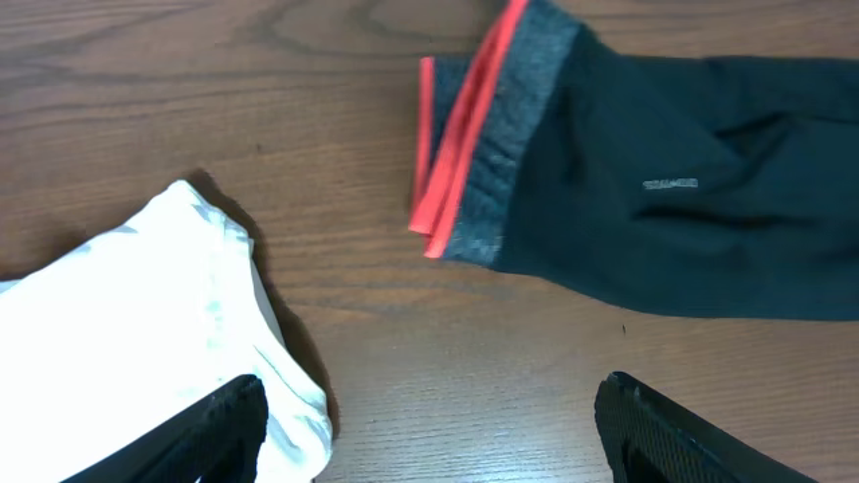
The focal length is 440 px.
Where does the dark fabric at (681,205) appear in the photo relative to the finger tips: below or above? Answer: The dark fabric at (681,205) appears above the finger tips in the photo.
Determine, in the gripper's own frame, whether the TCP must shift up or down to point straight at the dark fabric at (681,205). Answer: To aim directly at the dark fabric at (681,205), the end effector must shift, in its own frame, down.
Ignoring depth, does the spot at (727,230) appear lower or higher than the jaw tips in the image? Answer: The spot at (727,230) is higher in the image.
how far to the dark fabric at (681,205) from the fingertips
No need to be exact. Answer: Looks like 302 millimetres.
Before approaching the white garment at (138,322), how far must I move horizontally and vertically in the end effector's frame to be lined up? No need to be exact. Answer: It's 192 millimetres to the left and 100 millimetres down in the gripper's frame.
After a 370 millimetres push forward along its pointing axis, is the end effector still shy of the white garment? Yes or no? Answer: No.
